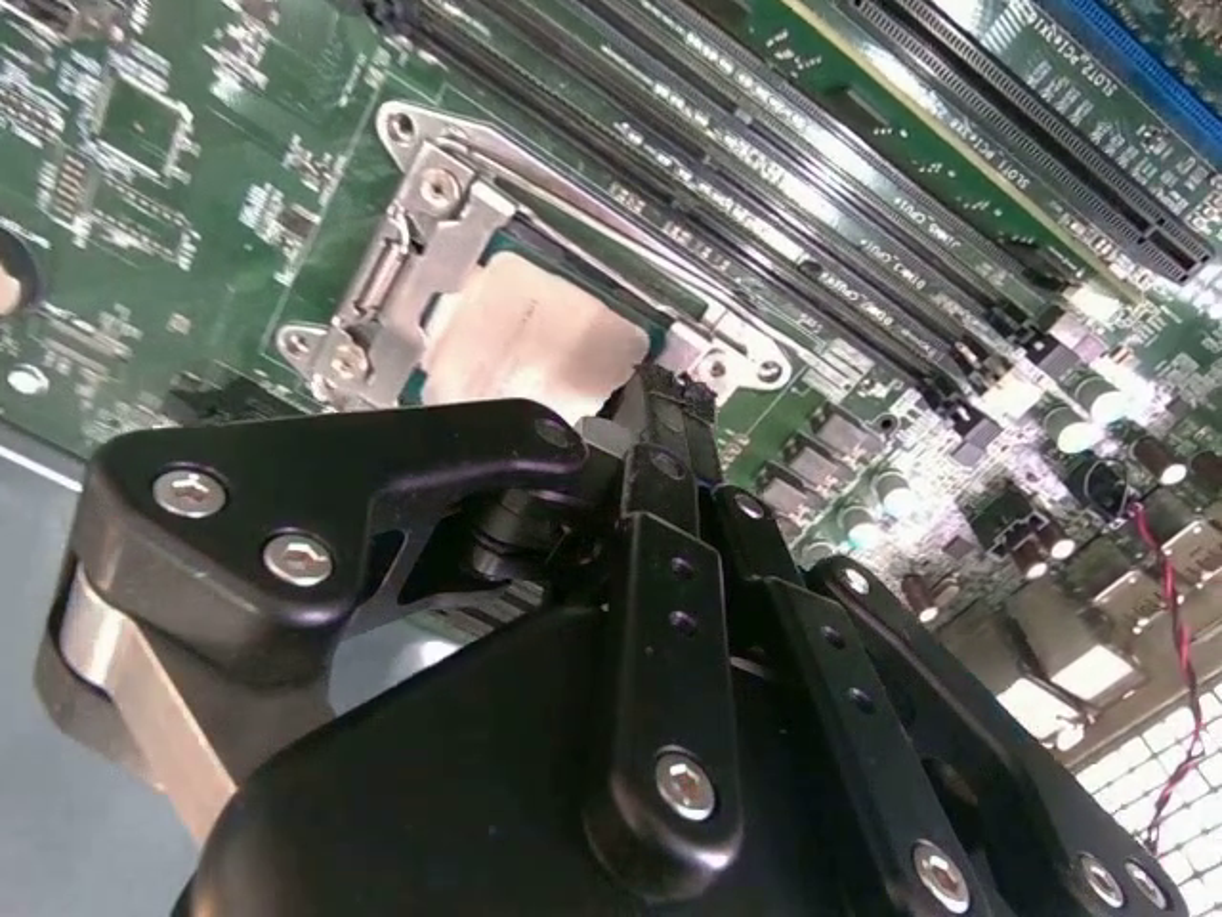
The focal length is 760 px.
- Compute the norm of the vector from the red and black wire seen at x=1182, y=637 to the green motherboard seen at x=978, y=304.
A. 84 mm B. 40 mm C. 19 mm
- A
